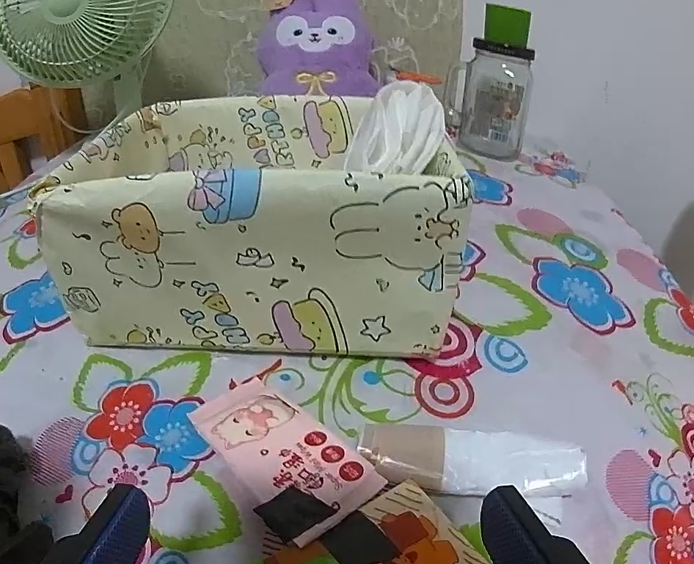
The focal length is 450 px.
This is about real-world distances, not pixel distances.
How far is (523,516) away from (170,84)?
68.7 cm

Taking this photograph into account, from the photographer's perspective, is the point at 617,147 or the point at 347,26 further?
the point at 617,147

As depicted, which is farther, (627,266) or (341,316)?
(627,266)

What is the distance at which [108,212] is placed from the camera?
16.6cm

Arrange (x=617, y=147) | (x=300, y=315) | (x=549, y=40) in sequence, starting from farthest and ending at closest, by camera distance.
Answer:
(x=617, y=147) → (x=549, y=40) → (x=300, y=315)

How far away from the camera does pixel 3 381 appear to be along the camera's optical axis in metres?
0.200

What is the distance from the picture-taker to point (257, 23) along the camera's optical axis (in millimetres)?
548

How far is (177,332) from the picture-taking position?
21.1 cm

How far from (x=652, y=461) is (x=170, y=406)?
242mm

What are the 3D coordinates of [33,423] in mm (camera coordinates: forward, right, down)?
(179, -158, 65)

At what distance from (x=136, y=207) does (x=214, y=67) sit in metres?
0.516

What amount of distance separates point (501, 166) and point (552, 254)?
191 mm

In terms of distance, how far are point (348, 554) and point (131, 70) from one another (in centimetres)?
55.1

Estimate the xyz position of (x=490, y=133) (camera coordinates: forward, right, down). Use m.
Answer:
(0.488, 0.165, -0.176)

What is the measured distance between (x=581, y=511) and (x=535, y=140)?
0.573 metres

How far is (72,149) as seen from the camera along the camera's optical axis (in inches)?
21.66

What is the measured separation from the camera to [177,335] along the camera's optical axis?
213 millimetres

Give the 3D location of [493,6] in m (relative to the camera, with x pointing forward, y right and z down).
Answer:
(0.423, 0.166, -0.317)

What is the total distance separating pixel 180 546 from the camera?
0.453 ft

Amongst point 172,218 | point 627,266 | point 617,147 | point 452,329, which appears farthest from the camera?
point 617,147

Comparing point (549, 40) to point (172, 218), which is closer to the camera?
point (172, 218)

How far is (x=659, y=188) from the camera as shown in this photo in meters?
0.633

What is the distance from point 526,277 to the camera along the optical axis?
0.979 ft
